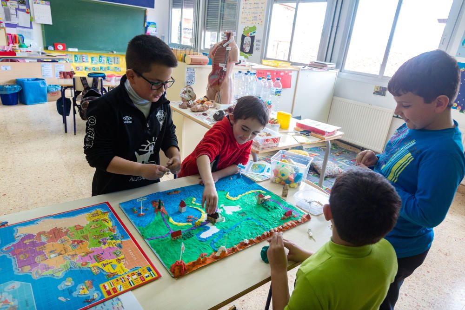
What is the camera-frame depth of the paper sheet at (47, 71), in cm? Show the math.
Edge pixels: (46, 63), (46, 77)
True size parallel to the image plane ≈ 26.7 cm
Size in pixels = 77 - 63 = 14 px
Focal length ≈ 290 px
Depth = focal length · true size / size in pixels = 290 · 26.7 / 14 = 553.1 cm
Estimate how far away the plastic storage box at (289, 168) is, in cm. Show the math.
Edge pixels: (270, 160), (308, 171)
True size parallel to the image plane ≈ 19.7 cm
Size in pixels = √((308 - 270)² + (171 - 160)²) = 40 px
Depth = focal length · true size / size in pixels = 290 · 19.7 / 40 = 142.8 cm
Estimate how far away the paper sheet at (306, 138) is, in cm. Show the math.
Edge pixels: (293, 137), (321, 141)
True size parallel to the image plane ≈ 22.9 cm
Size in pixels = √((321 - 293)² + (141 - 137)²) = 28 px
Depth = focal length · true size / size in pixels = 290 · 22.9 / 28 = 237.2 cm
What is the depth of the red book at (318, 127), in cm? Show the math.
Edge pixels: (296, 122), (336, 132)
True size parallel to the image plane ≈ 35.1 cm
Size in pixels = √((336 - 296)² + (132 - 122)²) = 41 px
Depth = focal length · true size / size in pixels = 290 · 35.1 / 41 = 248.3 cm
